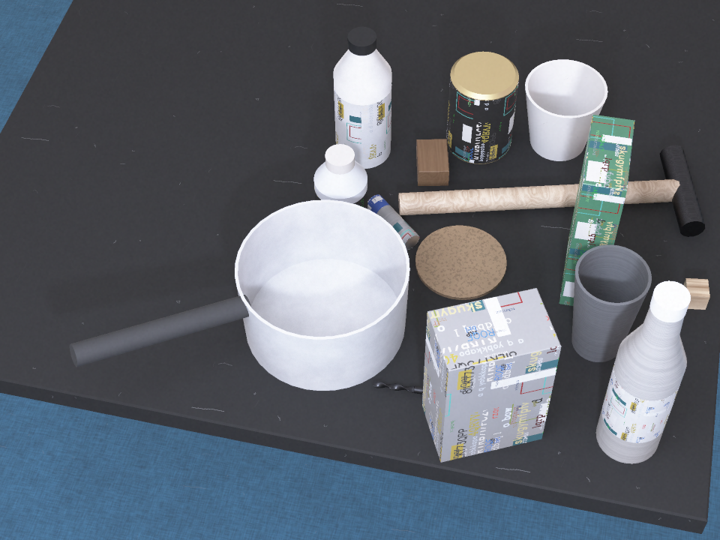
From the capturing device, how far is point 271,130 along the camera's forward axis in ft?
4.815

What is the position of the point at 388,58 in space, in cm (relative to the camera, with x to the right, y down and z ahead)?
(3.5, -25.6, 153.7)

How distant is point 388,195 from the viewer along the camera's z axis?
1407 mm

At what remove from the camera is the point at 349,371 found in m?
1.233

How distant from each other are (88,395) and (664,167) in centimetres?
67.0

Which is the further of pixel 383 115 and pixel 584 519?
pixel 584 519

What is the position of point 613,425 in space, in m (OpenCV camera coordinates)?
(0.234, 0.144, 1.168)

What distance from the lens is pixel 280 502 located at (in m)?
2.119

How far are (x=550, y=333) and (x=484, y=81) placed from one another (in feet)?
1.205

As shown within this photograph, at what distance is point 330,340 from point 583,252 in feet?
0.878

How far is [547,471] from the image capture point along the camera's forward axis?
47.19 inches

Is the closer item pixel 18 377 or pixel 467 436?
pixel 467 436

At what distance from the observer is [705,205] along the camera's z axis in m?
1.393

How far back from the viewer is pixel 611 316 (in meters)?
1.191

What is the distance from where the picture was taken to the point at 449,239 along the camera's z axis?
1363 millimetres

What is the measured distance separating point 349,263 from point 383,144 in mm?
154

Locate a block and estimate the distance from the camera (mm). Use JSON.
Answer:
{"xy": [432, 162], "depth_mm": 1402}

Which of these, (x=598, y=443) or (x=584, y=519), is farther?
(x=584, y=519)
